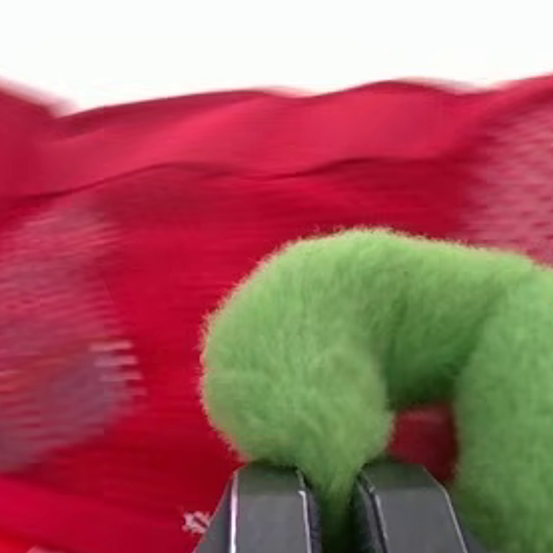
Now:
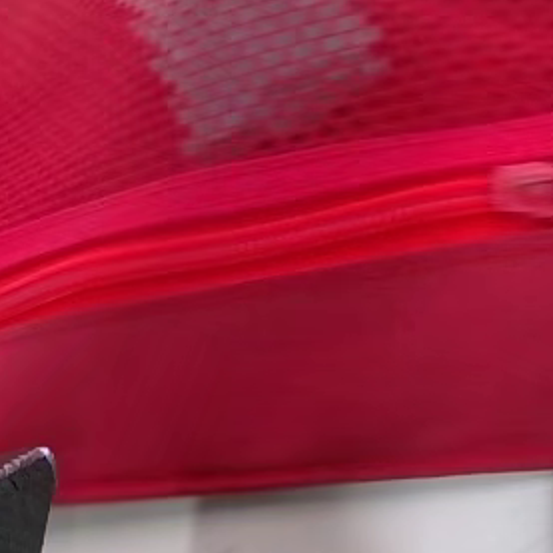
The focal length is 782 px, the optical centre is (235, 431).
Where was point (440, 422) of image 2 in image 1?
out of view
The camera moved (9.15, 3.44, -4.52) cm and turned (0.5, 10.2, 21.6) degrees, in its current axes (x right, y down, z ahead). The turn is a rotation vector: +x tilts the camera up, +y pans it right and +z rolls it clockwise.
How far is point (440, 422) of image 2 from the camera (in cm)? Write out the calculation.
Same point in image 1: out of view, so can't triangulate
Depth by eye ≈ 10.0 cm
